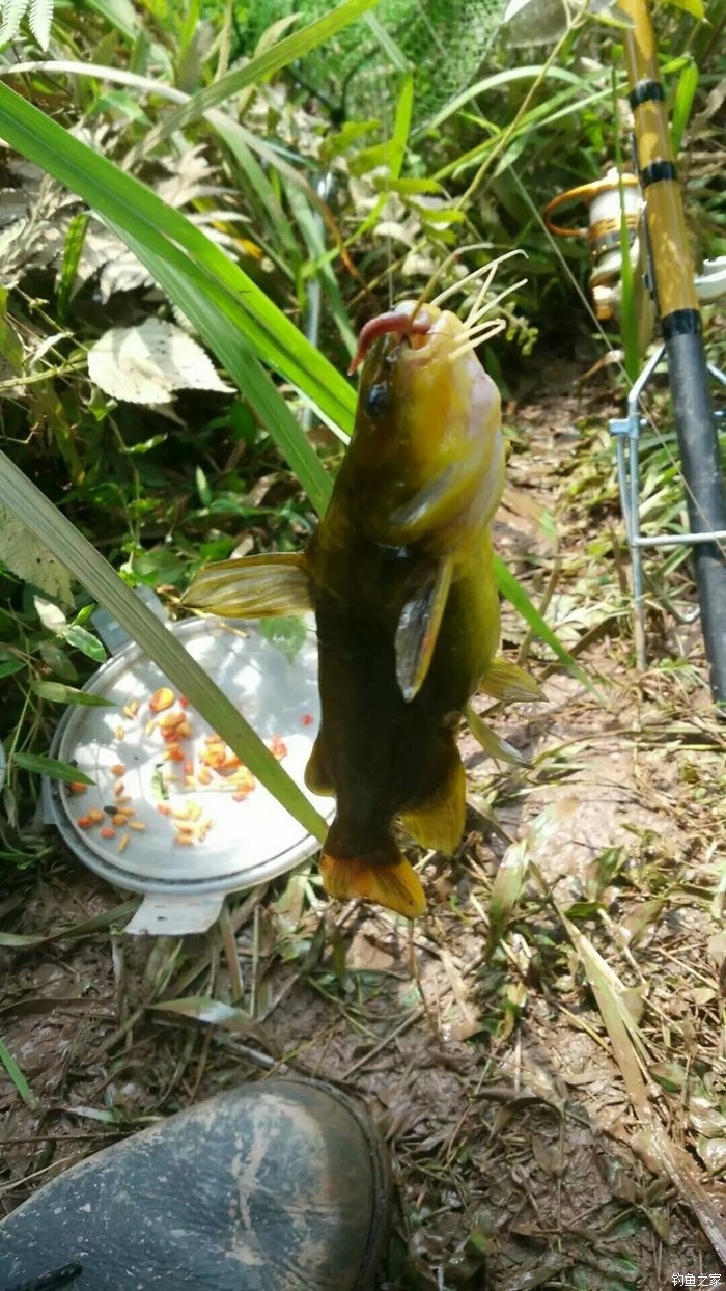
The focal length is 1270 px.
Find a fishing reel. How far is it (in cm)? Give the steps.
Location: (606, 234)
Edge pixels: (605, 173), (613, 318)
Size in pixels = sqrt((613 - 605)^2 + (318 - 173)^2) = 145 px
Real size ≈ 7.1 cm
Distance from the camera = focal length * real size / size in pixels = 1270 * 7.1 / 145 = 62.2 cm
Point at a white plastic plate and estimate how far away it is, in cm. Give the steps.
Location: (187, 773)
Edge pixels: (117, 884), (308, 631)
Size in pixels = sqrt((308 - 117)^2 + (884 - 631)^2) = 317 px
Real size ≈ 17.5 cm
Distance from the camera = focal length * real size / size in pixels = 1270 * 17.5 / 317 = 70.1 cm
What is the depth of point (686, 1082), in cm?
53.5
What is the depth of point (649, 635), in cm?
70.1
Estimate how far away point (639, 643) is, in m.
0.683
